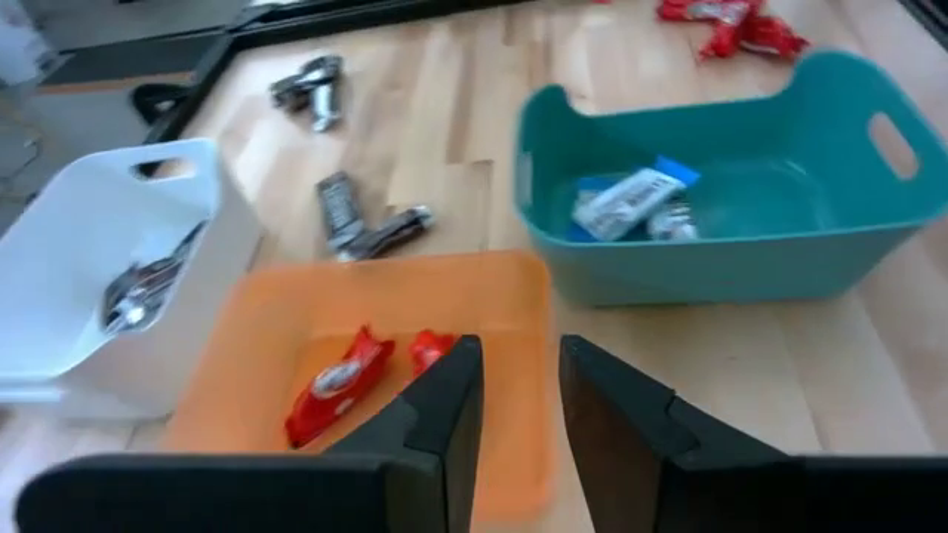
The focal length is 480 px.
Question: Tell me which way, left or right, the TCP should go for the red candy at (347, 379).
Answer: Left, as far as I can tell.

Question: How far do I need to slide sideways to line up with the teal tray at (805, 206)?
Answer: From here, 201 millimeters to the right.

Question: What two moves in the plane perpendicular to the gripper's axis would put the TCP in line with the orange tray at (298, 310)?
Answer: It's 126 millimeters to the left and 73 millimeters down.

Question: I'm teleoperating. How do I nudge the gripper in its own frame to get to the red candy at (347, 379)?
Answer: Using the gripper's own axes, the move from the fingertips to the red candy at (347, 379) is 86 millimeters to the left, 97 millimeters down and 140 millimeters forward.

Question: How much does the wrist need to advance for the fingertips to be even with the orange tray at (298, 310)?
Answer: The orange tray at (298, 310): 182 millimeters.

